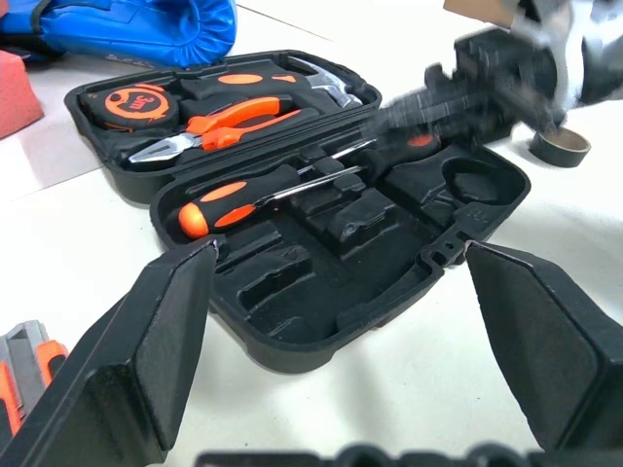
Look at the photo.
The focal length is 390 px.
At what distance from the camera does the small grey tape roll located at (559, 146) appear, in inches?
The camera is 12.8 inches from the small grey tape roll located at (559, 146).

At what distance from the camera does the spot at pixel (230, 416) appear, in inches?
The camera is 6.0 inches from the spot at pixel (230, 416).

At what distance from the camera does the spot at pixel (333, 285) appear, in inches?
The camera is 7.9 inches from the spot at pixel (333, 285).

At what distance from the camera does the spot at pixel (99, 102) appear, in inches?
The camera is 10.3 inches from the spot at pixel (99, 102).

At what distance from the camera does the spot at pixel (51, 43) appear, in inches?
The camera is 12.9 inches from the spot at pixel (51, 43).

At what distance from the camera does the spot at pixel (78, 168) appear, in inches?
The camera is 9.6 inches from the spot at pixel (78, 168).

